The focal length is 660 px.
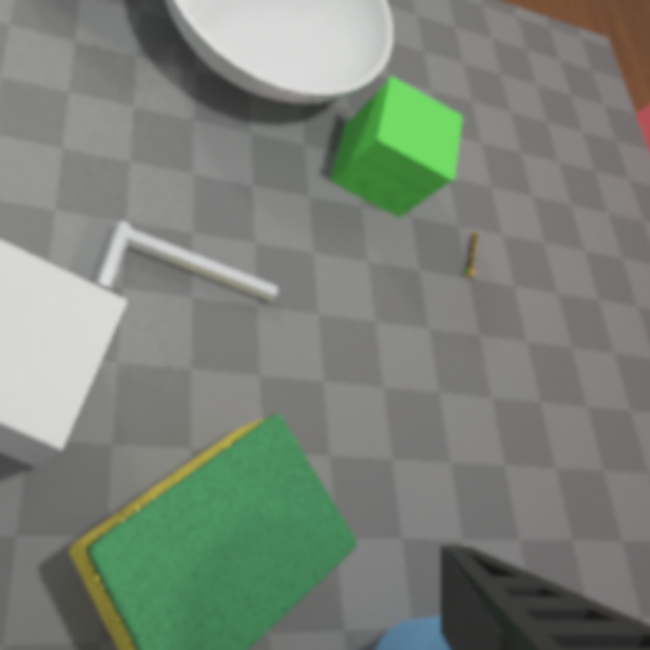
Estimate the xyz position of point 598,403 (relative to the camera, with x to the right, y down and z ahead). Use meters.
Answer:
(0.150, 0.039, 0.418)

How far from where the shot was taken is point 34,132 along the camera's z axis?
28.4 cm

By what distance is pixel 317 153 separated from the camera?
0.370 meters

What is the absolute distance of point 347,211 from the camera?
368 millimetres

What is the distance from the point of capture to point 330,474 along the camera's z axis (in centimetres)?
31.5

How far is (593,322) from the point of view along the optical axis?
0.439 meters

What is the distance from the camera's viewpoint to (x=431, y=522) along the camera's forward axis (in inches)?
13.20

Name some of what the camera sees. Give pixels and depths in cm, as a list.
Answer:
- block (8, 352): 20.3 cm
- hex key (175, 256): 29.7 cm
- sponge (213, 560): 24.0 cm

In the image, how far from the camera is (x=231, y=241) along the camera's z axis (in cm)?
32.3

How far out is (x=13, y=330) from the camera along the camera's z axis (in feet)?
0.673

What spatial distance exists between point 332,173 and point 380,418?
135 millimetres

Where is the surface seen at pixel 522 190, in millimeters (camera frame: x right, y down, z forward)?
(126, -91, 448)
